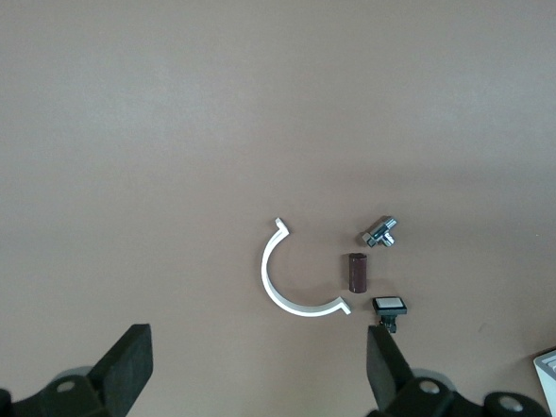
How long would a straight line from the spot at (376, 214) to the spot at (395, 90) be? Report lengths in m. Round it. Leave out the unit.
0.20
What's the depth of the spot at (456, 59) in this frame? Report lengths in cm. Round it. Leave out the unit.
55
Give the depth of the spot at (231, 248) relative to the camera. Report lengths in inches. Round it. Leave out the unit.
24
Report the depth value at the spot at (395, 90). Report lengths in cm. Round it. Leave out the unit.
56
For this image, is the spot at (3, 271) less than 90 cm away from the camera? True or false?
True
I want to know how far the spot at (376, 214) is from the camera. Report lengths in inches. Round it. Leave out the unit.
24
